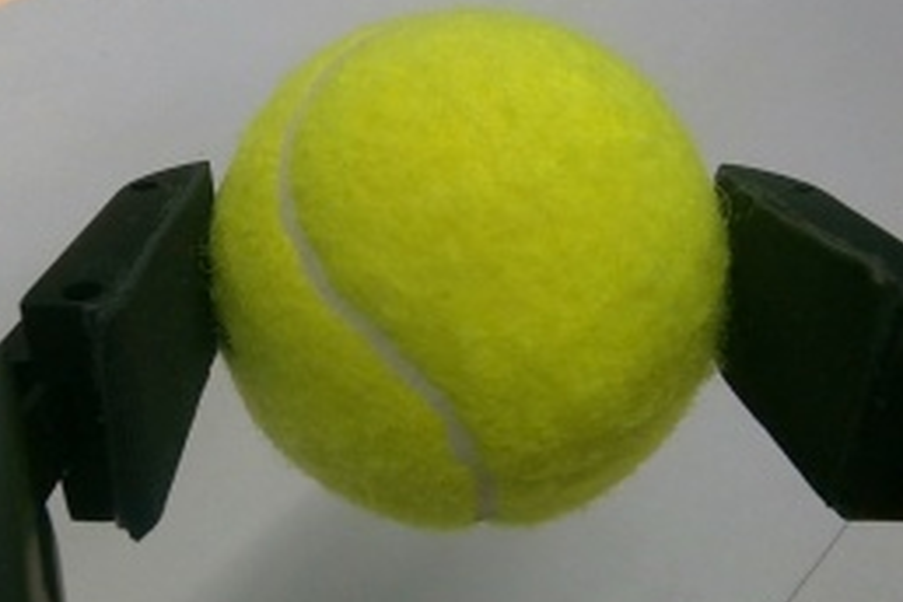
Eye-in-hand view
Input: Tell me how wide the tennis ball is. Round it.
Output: 7 centimetres
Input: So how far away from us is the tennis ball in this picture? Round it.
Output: 8 centimetres
